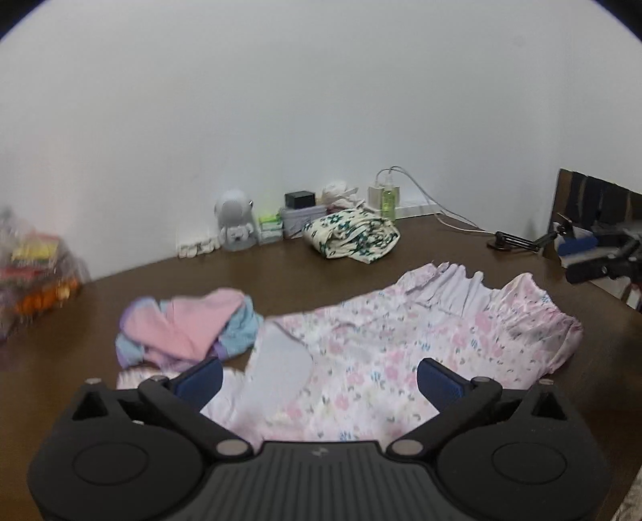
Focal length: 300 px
Depth comparison between the bench located at <361, 277> and the spot at <337, 95>: which is farther? Tell me briefly.

It would be the spot at <337, 95>.

How far does the floral dress located at <401, 353> sit from the bench located at <361, 277>? Tell me briefly.

Close to 202 mm.

What's the range from the camera to the spot at <97, 187>? Tell me briefly.

It's roughly 531 mm from the lens.

Report the depth value at the spot at <545, 196>. Tell me briefly.

Somewhere near 1023 mm.

what depth is the floral dress located at <401, 353> at
Tell me briefly.

I'd say 300 mm.

Does the camera see the spot at <142, 390> from a shorter distance than the spot at <226, 341>? Write 1 for yes and 0 for no.

1

how far away is the spot at <226, 341> from the spot at <97, 187>
Tell me briefly.

I get 559 mm.

Less than 330 mm between the lens and the spot at <393, 251>? Write 1 for yes and 0 for no.

0

